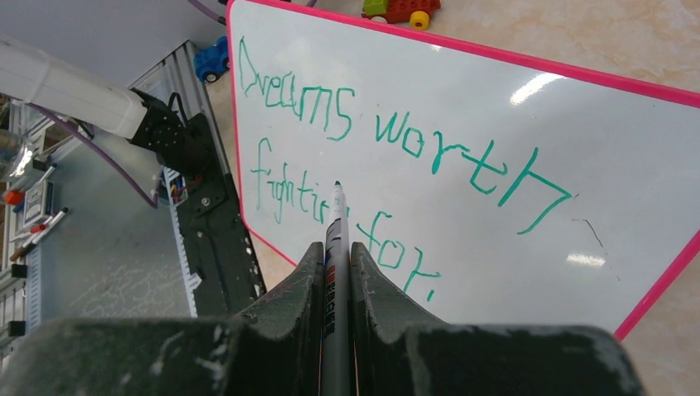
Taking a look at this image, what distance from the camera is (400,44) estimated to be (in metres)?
0.26

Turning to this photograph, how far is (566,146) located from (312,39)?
8.51 inches

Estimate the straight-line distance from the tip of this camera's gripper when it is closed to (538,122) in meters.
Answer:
0.15

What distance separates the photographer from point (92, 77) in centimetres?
43.7

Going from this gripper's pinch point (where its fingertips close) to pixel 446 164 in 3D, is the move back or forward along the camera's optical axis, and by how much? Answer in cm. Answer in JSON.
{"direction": "forward", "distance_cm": 11.7}

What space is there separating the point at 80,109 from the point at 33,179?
1.758 feet

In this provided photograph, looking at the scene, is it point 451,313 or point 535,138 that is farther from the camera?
point 451,313

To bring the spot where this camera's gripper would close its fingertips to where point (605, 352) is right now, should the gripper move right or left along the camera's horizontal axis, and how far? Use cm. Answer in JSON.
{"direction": "right", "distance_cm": 2.8}

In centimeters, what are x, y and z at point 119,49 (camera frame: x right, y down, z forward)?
(-46.6, -30.2, 71.0)

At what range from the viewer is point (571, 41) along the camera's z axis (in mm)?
434

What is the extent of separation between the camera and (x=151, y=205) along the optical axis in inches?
24.54

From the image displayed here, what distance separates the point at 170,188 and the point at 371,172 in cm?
46.2

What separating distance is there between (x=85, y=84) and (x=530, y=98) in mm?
483

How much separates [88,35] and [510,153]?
2.604 feet

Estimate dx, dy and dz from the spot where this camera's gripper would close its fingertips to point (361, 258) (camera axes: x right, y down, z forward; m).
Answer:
(0.007, -0.002, -0.035)

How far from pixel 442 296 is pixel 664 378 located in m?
0.21

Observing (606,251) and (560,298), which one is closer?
(606,251)

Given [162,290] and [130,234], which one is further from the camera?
[130,234]

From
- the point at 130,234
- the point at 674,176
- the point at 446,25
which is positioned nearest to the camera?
the point at 674,176

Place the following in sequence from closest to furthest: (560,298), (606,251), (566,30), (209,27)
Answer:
1. (606,251)
2. (560,298)
3. (566,30)
4. (209,27)

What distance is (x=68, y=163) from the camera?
0.79 m

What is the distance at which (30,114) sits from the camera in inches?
36.10

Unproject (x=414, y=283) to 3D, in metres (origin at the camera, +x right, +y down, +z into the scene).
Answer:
(0.059, 0.077, 0.332)

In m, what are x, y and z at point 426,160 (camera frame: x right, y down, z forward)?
(0.058, -0.031, 0.276)

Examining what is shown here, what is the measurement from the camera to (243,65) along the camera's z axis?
382mm

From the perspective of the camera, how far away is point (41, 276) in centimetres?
70.1

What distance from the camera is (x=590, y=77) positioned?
0.621 feet
